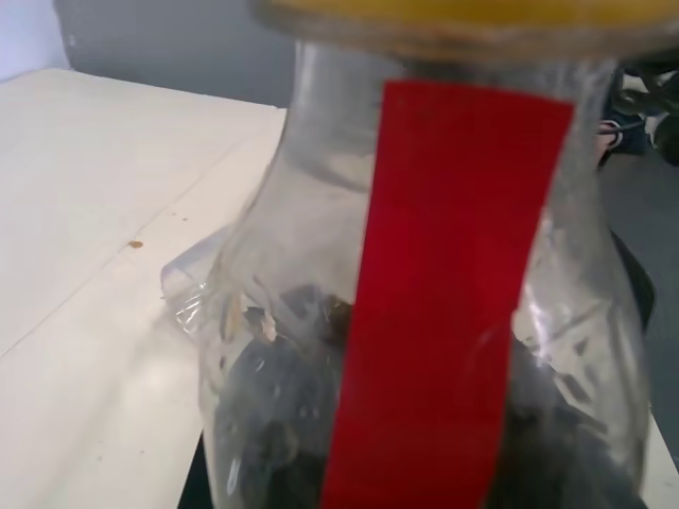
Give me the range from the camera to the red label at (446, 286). Around 5.6 cm
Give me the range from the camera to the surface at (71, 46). Around 68.2 cm
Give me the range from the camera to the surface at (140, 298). Around 28.4 cm
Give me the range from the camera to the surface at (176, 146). Around 48.8 cm
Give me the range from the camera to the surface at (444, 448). Around 5.8 cm
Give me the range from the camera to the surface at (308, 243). Around 13.1 cm
